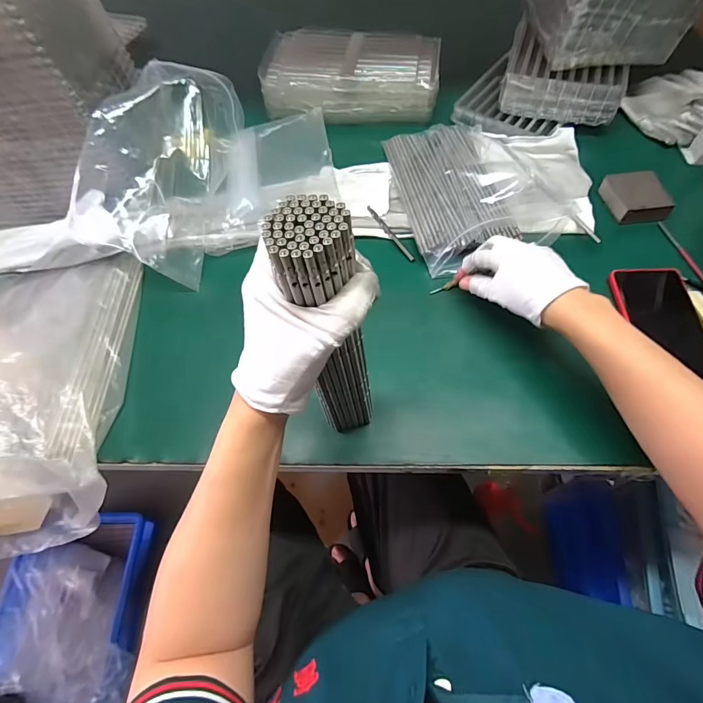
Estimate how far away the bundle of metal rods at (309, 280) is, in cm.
30.1
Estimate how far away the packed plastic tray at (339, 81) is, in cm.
68.0
